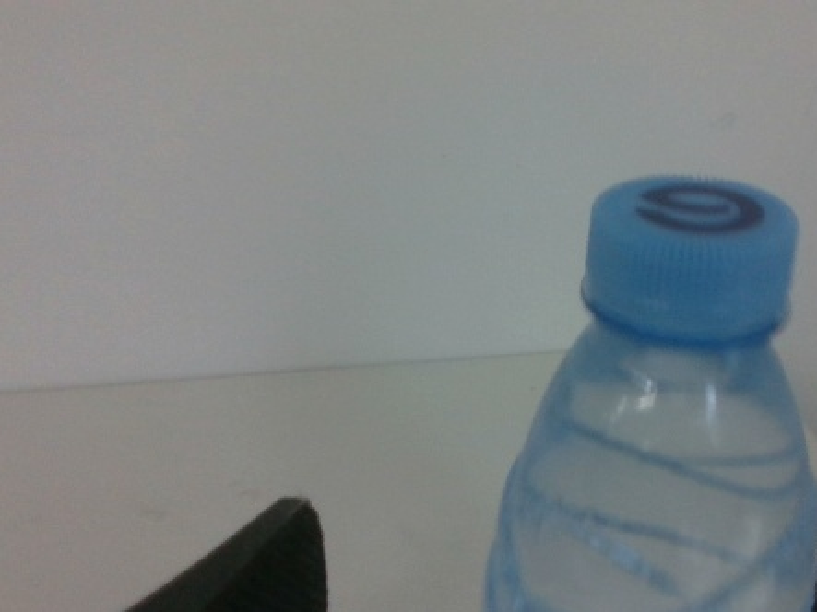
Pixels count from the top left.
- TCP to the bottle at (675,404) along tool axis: 24.2 cm
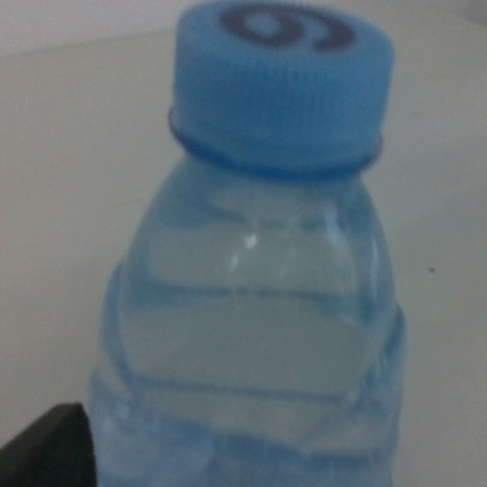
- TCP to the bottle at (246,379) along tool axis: 13.7 cm
